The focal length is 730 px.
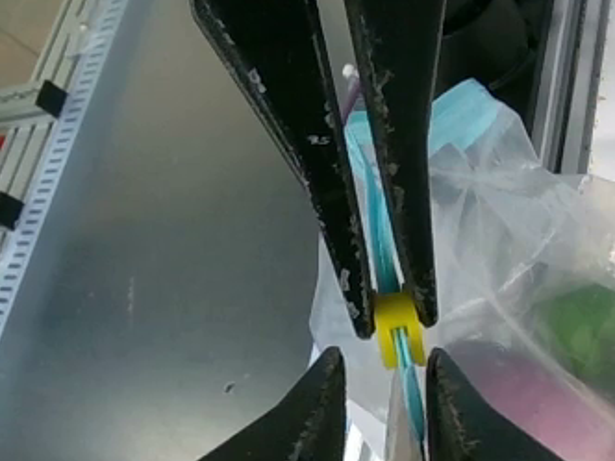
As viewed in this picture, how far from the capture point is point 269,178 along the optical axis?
1.793 feet

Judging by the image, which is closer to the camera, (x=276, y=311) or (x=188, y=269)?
(x=276, y=311)

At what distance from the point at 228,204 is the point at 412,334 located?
426 mm

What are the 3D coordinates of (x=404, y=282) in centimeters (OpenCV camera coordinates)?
(1.9, 1.0, 14.2)

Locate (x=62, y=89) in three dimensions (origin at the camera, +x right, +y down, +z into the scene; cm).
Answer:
(-22.5, -12.8, 71.4)

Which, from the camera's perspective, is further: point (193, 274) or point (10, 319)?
point (10, 319)

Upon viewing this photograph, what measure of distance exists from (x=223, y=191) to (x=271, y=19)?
461 millimetres

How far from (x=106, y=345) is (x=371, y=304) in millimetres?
462

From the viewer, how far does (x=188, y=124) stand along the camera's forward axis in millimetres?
628

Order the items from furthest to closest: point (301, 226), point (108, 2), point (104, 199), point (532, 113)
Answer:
point (108, 2)
point (104, 199)
point (301, 226)
point (532, 113)

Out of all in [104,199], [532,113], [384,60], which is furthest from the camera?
[104,199]

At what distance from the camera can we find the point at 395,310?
14.2cm

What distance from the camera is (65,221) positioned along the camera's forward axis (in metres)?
0.666

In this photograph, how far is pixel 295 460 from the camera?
8.6cm

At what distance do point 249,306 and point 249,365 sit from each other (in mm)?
43

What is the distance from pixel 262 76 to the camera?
11.6 cm

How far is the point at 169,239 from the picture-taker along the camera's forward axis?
57.8 cm

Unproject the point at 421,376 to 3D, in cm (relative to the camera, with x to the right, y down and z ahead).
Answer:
(2.3, 2.9, 14.1)

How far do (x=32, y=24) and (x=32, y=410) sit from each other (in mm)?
1014

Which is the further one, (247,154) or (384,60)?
(247,154)

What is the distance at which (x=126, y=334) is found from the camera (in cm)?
55.9

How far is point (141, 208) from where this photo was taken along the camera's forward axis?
2.013 ft

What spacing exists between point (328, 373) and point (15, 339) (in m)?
0.569
